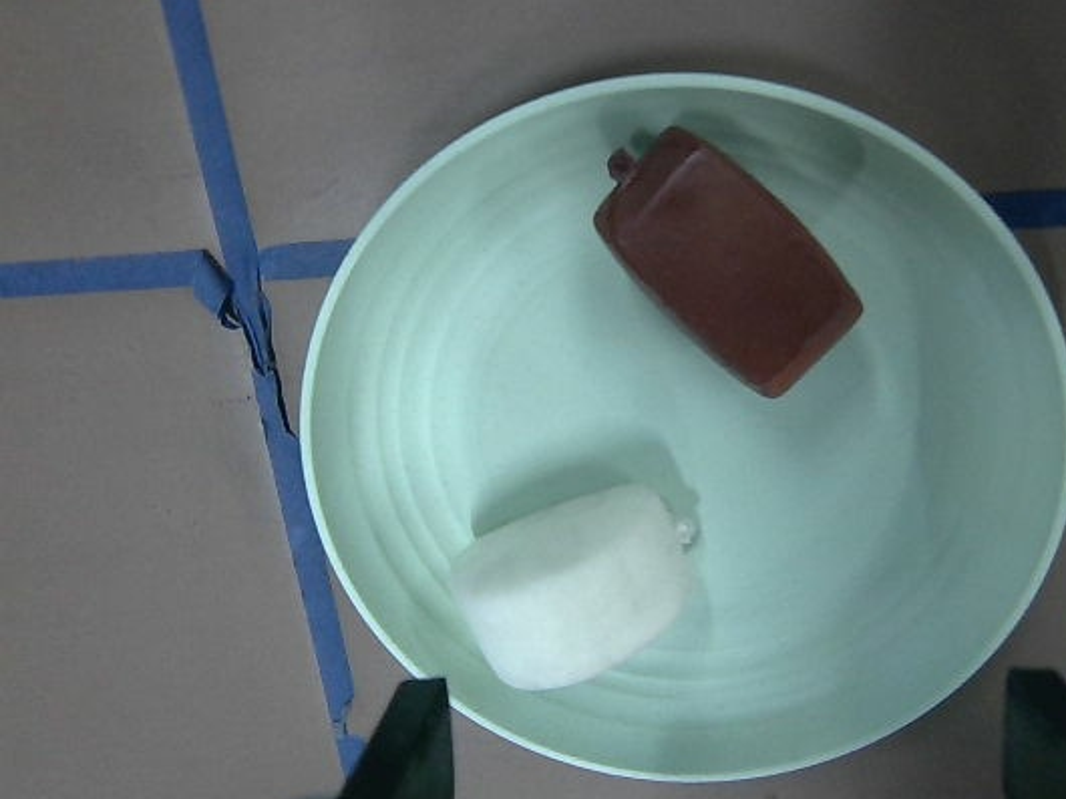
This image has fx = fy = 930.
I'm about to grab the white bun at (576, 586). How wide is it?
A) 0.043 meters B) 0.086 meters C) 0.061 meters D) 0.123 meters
C) 0.061 meters
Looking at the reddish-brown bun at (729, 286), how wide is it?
0.035 meters.
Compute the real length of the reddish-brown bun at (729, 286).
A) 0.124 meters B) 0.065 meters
B) 0.065 meters
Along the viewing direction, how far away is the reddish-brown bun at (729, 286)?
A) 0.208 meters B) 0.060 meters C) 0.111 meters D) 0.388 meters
A) 0.208 meters
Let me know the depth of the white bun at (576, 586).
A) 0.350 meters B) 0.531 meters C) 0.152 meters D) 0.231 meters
D) 0.231 meters
